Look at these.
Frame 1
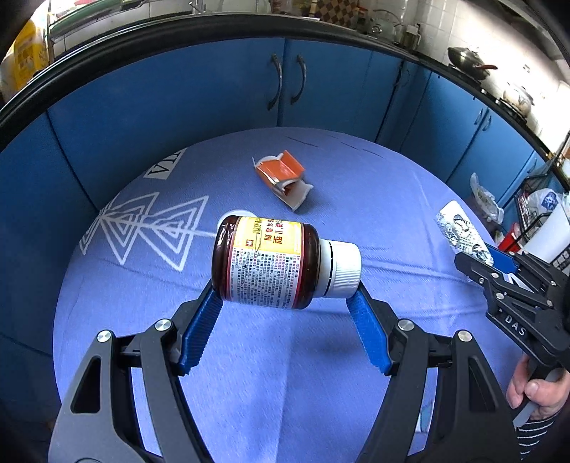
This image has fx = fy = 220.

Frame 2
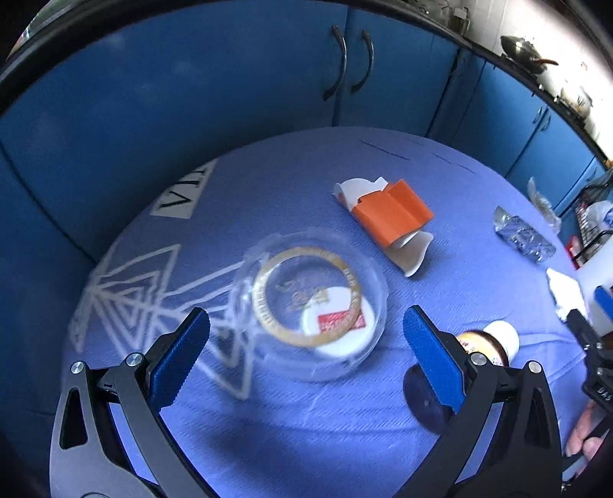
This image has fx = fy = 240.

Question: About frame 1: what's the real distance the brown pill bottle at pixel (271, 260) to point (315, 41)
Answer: The distance is about 447 millimeters.

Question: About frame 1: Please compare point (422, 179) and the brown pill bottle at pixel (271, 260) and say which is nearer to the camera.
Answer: Closer: the brown pill bottle at pixel (271, 260)

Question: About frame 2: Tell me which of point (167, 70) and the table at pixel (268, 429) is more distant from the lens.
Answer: Point (167, 70), I'd say.

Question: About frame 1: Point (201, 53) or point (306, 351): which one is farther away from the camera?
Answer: The more distant is point (201, 53).

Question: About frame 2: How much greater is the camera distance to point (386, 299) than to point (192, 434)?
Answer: 51 millimeters farther.

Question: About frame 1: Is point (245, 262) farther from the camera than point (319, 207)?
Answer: No

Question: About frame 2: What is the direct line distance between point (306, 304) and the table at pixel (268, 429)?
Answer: Best guess: 73 millimeters.

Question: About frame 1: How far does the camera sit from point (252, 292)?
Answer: Point (252, 292) sits about 90 millimeters away.

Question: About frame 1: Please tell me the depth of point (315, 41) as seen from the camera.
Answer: Approximately 312 millimeters.

